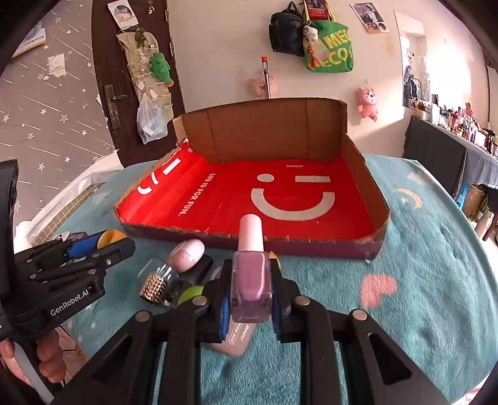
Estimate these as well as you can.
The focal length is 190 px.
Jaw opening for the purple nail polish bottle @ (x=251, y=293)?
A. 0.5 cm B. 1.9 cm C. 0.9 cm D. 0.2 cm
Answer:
B
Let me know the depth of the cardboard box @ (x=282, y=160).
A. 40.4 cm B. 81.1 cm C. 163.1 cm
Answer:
A
